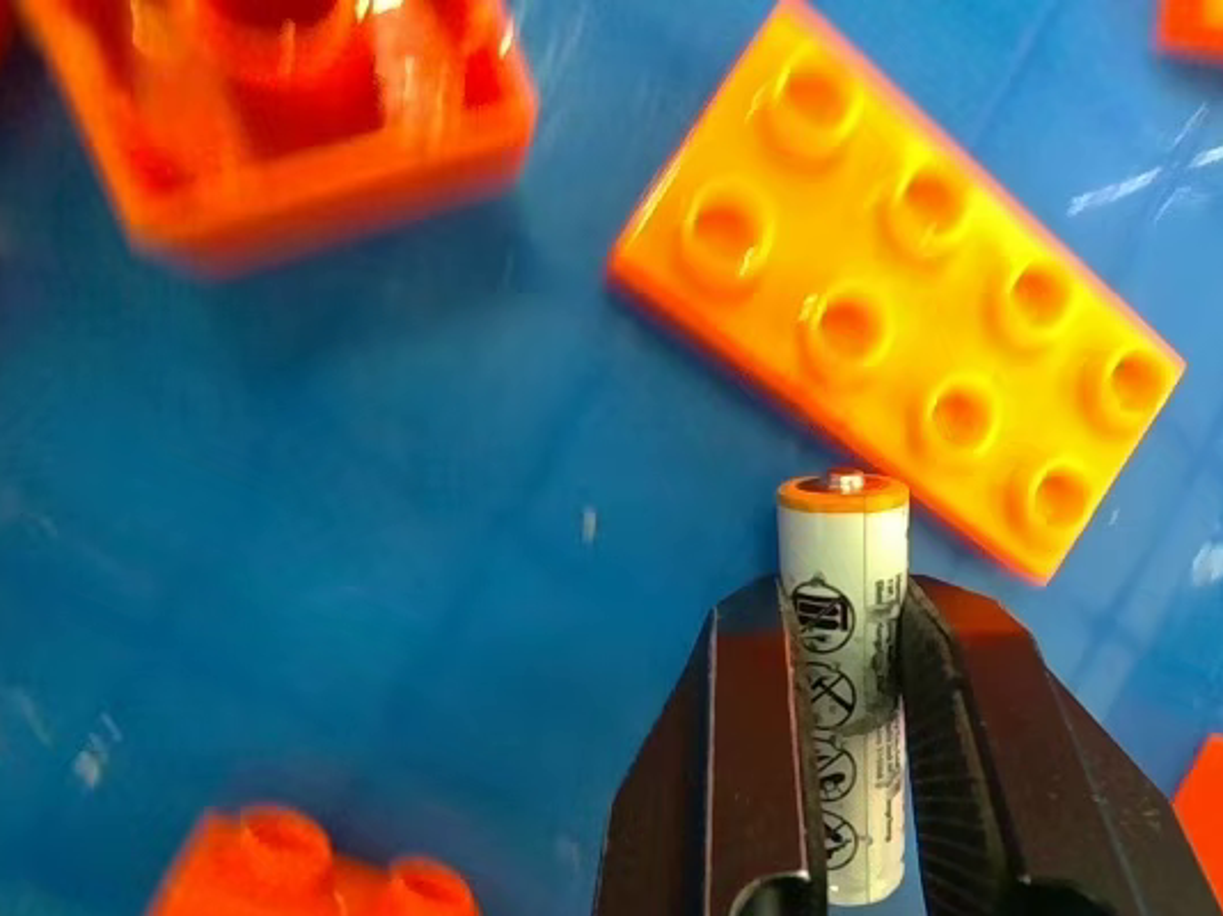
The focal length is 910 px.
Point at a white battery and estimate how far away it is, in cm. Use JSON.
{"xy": [841, 573], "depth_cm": 9.1}
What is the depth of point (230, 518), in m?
0.090
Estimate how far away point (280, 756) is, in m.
0.094
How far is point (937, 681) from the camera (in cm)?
8.1
